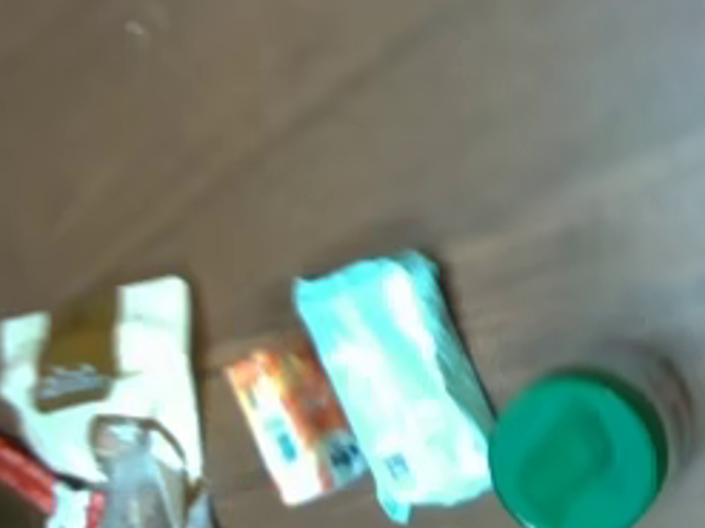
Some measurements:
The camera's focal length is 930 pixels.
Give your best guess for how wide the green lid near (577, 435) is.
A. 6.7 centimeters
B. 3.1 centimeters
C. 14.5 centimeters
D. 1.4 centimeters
A.

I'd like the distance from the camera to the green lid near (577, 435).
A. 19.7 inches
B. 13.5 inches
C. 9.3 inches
B.

